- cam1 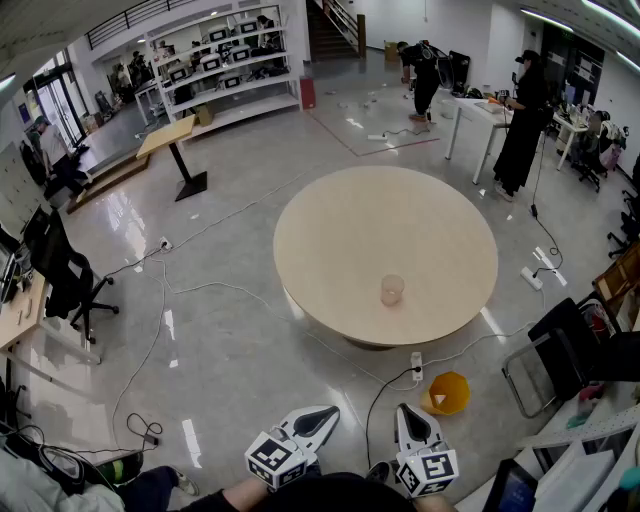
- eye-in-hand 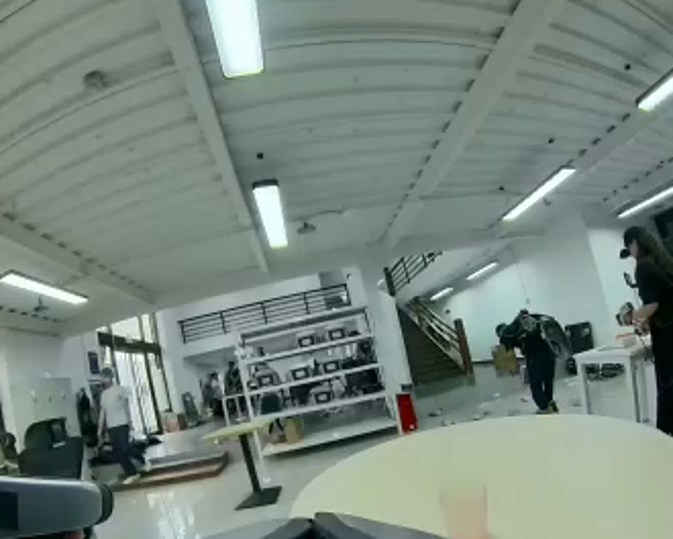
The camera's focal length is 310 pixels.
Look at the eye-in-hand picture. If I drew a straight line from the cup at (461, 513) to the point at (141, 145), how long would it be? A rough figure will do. approx. 9 feet
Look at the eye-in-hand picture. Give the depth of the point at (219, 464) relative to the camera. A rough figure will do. approx. 11 feet
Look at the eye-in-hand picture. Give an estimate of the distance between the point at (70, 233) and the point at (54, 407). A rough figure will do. approx. 9 feet
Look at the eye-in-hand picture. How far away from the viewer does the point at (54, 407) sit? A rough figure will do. approx. 10 feet
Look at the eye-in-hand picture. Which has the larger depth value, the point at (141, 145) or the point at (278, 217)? the point at (278, 217)
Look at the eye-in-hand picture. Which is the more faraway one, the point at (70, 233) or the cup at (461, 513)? the point at (70, 233)
